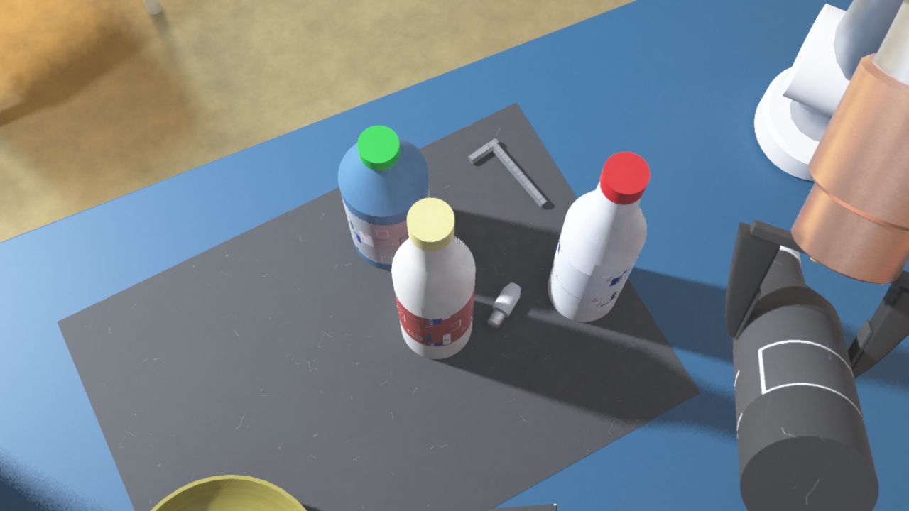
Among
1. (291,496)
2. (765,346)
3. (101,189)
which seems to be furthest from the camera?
(101,189)

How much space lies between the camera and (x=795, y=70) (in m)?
0.796

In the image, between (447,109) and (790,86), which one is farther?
(447,109)

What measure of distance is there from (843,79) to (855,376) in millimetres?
320

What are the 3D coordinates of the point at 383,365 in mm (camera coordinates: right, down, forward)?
(-59, 92, 824)

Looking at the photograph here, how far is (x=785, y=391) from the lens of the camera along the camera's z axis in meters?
0.471

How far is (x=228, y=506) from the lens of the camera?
2.527ft

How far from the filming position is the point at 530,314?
0.840 metres

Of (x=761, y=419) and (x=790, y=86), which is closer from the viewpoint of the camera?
(x=761, y=419)

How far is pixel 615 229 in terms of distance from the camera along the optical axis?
0.678m

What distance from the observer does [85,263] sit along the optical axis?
0.856 metres

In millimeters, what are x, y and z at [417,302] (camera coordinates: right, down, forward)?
(-26, 33, 694)

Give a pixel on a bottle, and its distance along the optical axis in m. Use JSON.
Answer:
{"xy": [600, 241], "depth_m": 0.690}

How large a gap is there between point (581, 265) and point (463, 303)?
0.300 feet

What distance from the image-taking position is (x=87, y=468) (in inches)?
31.27

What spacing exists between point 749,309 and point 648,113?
405 millimetres

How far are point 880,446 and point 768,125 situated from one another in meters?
0.286

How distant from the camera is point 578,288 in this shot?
0.765 meters
